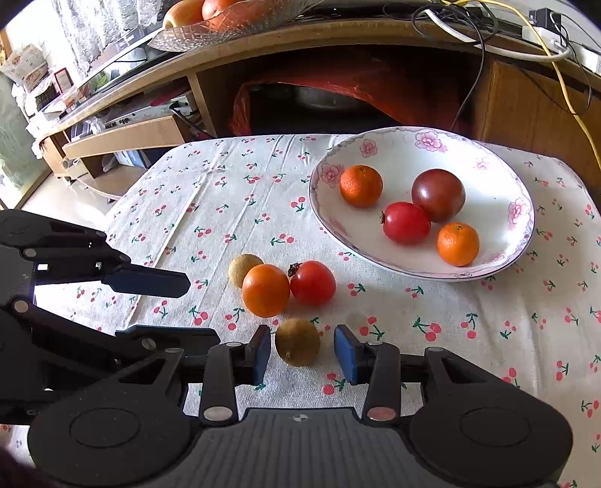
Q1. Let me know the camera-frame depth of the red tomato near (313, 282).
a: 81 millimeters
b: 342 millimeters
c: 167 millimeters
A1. c

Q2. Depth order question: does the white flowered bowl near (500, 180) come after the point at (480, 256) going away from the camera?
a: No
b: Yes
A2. b

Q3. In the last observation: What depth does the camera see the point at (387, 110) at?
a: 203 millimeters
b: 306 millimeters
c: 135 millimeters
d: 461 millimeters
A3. b

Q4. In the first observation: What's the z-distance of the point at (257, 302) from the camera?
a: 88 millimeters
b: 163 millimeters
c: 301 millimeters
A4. b

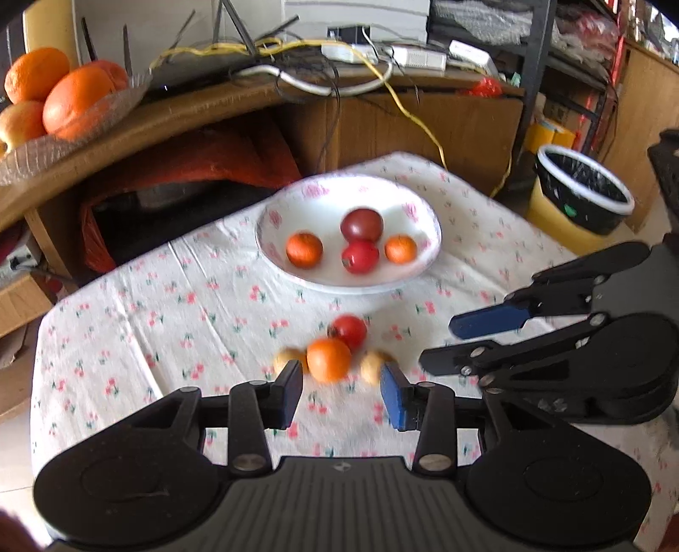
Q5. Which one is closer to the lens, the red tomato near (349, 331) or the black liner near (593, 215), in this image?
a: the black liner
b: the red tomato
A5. b

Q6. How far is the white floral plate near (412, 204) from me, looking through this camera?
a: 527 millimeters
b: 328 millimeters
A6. b

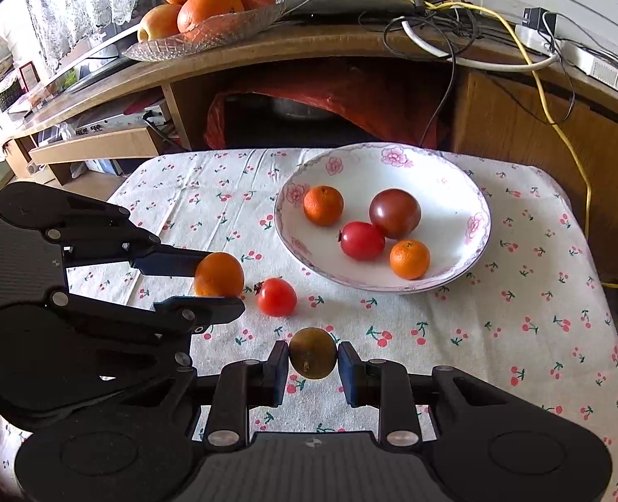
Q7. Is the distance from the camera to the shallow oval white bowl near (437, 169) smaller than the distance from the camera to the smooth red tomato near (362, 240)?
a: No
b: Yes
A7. a

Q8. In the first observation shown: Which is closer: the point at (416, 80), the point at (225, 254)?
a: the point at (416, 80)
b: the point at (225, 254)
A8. b

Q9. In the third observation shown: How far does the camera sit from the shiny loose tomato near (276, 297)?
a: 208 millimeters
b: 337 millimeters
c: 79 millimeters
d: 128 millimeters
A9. a

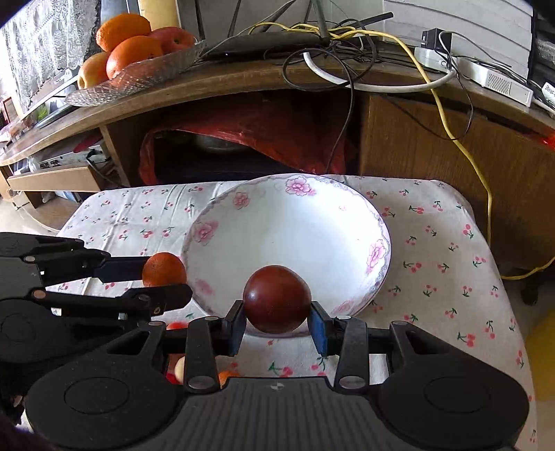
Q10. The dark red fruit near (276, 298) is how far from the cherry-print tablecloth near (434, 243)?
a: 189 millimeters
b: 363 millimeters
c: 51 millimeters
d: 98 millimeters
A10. a

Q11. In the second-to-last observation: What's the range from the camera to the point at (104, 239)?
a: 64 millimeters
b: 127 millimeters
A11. b

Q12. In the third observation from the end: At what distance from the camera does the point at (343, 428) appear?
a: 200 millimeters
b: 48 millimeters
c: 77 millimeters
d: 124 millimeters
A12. a

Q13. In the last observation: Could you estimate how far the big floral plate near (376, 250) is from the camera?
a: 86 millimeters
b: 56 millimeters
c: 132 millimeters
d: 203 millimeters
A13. d

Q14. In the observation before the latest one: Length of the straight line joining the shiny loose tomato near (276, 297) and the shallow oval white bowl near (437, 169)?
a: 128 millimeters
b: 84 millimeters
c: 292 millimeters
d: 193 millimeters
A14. d

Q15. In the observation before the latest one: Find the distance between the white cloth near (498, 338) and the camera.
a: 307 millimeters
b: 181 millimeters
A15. b

